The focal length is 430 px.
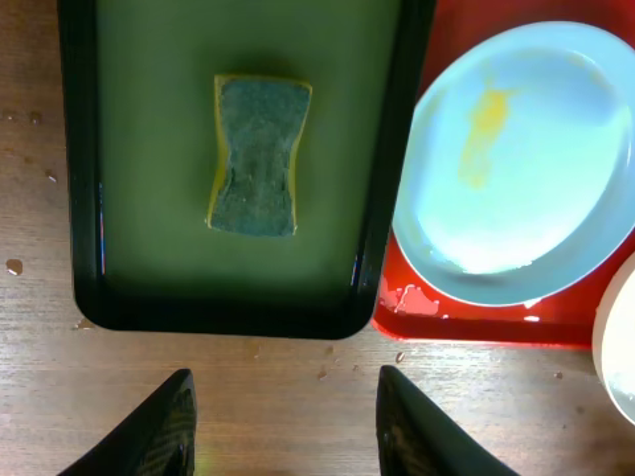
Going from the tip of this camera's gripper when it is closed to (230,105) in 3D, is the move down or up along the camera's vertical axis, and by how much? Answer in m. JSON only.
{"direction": "up", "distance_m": 0.109}

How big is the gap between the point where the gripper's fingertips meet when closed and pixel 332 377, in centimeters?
26.7

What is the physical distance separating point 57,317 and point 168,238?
104 millimetres

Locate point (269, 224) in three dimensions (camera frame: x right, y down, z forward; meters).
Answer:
(-0.030, -0.009, 0.263)

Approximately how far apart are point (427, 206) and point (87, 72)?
0.753ft

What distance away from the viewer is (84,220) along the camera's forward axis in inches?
9.66

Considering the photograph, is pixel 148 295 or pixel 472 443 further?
pixel 148 295

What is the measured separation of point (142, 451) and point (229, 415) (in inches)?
12.24

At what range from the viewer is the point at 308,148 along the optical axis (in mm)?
276

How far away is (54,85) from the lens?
0.800 ft

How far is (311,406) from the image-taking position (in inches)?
14.00

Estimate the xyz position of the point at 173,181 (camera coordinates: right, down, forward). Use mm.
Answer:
(-92, -36, 268)

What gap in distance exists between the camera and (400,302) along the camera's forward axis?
0.33 meters

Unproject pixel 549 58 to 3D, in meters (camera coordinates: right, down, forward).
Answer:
(0.149, -0.115, 0.284)

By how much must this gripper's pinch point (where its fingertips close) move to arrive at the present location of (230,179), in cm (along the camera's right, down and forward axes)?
(-4.4, -6.9, 15.7)

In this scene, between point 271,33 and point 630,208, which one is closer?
point 271,33

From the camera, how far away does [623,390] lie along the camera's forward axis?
15.28 inches

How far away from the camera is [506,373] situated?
1.231 feet

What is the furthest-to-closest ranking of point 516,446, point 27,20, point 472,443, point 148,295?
point 516,446
point 148,295
point 27,20
point 472,443

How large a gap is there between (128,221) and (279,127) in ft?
0.38

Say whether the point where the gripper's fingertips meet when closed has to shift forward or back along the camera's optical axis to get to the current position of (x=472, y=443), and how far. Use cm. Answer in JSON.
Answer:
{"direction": "back", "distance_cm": 3.1}

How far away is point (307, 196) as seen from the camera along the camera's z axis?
286 millimetres

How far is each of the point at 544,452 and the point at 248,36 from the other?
44.4 cm

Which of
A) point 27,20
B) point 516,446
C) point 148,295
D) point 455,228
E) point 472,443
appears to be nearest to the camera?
point 472,443

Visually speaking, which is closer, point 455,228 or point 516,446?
point 455,228

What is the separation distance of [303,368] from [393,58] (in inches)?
9.19

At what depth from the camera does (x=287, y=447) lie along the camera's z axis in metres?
0.37
